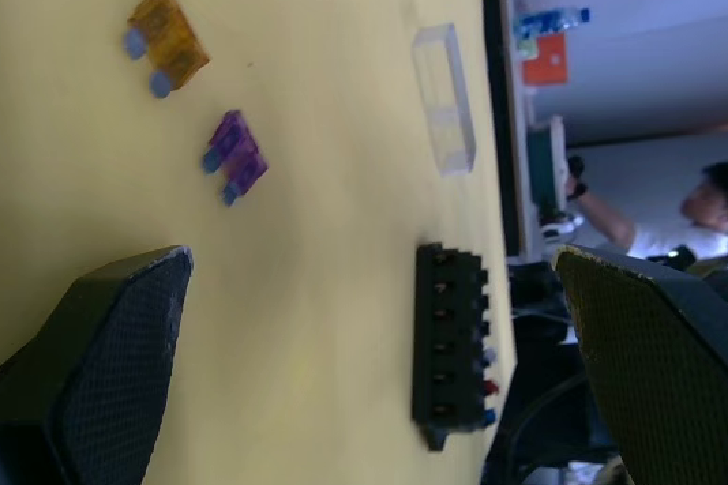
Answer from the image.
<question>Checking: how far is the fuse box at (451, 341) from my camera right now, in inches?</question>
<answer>Roughly 10.6 inches.</answer>
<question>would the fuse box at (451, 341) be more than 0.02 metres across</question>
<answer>Yes.</answer>
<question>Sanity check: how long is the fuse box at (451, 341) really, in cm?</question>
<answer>That's around 9.3 centimetres.</answer>
